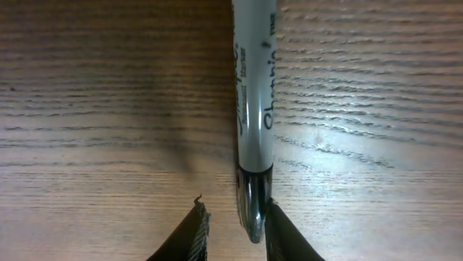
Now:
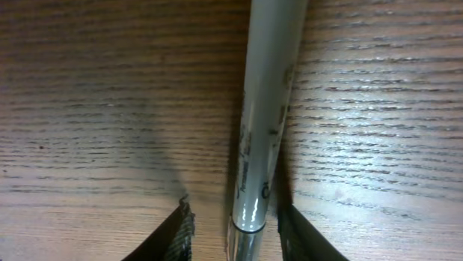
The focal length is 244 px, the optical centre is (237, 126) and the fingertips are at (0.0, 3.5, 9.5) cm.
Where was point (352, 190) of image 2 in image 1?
[331, 134]
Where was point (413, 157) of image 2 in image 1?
[386, 96]
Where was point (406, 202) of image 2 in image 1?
[380, 147]
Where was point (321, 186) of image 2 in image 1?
[302, 130]
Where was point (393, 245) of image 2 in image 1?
[368, 197]
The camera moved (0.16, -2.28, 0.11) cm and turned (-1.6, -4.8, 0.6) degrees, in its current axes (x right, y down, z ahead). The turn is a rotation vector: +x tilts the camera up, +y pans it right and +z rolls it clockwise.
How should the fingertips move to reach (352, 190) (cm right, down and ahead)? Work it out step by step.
Same point in image 1: (331, 134)
Lens distortion: small
Corrected for the turn = (331, 134) rotated by (1.6, 4.8, -0.6) degrees = (355, 126)
Shift in y = 126 - 190 = -64 px
Pixels from centre = 126 - 126 = 0 px
Depth = (focal length * move down - pixels from centre * move ahead) / shift = (244 * (-2.28) - 0 * 0.11) / (-64) = (-556.32 - 0) / (-64) = -556.32 / (-64) = 8.7 cm
Right of the camera = (x - centre x) * depth / focal length = (352 - 237) * 8.7 / 244 = 4.1 cm
Down from the camera = (y - centre y) * depth / focal length = (190 - 126) * 8.7 / 244 = 2.3 cm
From the fingertips = (right, down, depth) - fingertips = (4.1, 2.3, 8.7) - (0.0, 3.5, 9.5) = (4.1, -1.2, -0.8) cm
Would closing now pinch that exact spot? maybe
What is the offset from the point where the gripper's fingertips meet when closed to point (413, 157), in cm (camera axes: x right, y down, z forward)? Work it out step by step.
Same point in image 1: (386, 96)
Lens distortion: small
Corrected for the turn = (386, 96) rotated by (1.6, 4.8, -0.6) degrees = (416, 85)
Shift in y = 85 - 157 = -72 px
Pixels from centre = 85 - 126 = -41 px
Depth = (focal length * move down - pixels from centre * move ahead) / shift = (244 * (-2.28) - (-41) * 0.11) / (-72) = (-556.32 - (-4.51)) / (-72) = -551.81 / (-72) = 7.7 cm
Right of the camera = (x - centre x) * depth / focal length = (413 - 237) * 7.7 / 244 = 5.6 cm
Down from the camera = (y - centre y) * depth / focal length = (157 - 126) * 7.7 / 244 = 1.0 cm
From the fingertips = (right, down, depth) - fingertips = (5.6, 1.0, 7.7) - (0.0, 3.5, 9.5) = (5.6, -2.5, -1.8) cm
Would closing now pinch that exact spot? no
